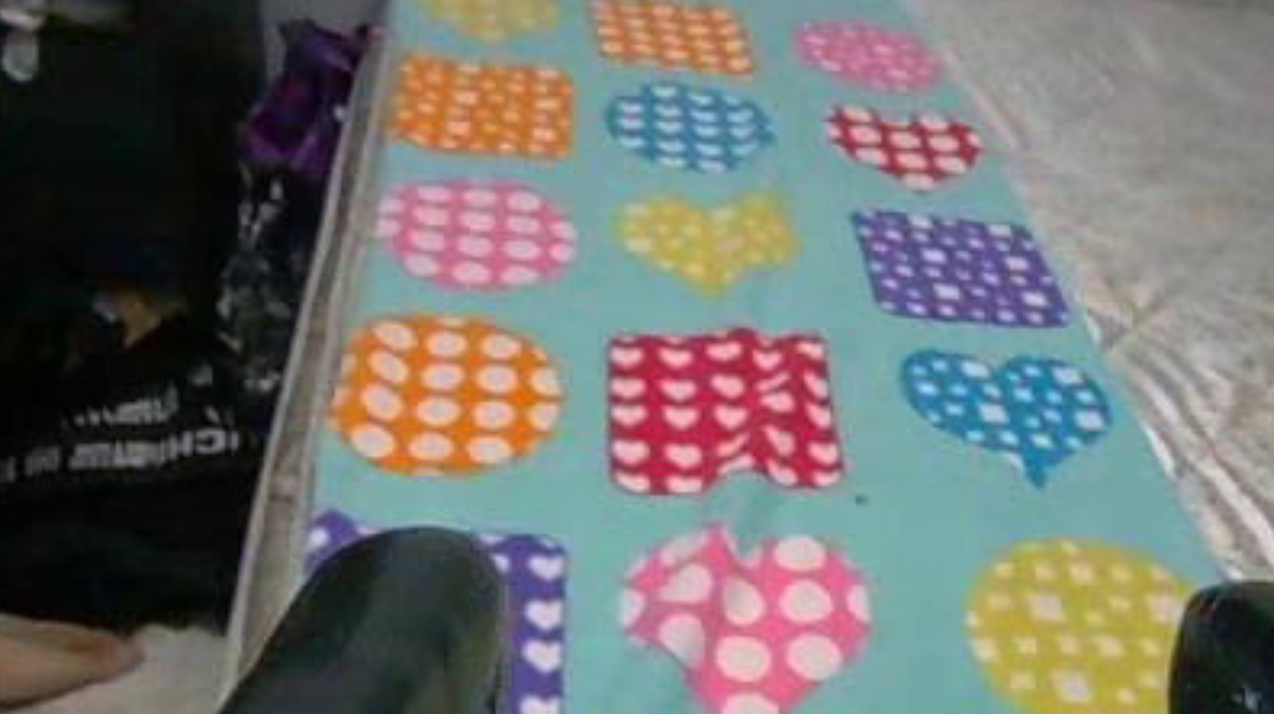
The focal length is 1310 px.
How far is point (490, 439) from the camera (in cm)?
66.1
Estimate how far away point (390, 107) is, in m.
0.90
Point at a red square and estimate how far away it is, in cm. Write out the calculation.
Pixel: (706, 406)
Edges: (608, 416), (832, 405)
Size in pixels = √((832 − 608)² + (416 − 405)²) = 224 px
Physical size ≈ 12.6 cm
Depth = focal length × physical size ÷ size in pixels = 1310 × 12.6 ÷ 224 = 73.7 cm
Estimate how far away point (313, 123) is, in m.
1.14
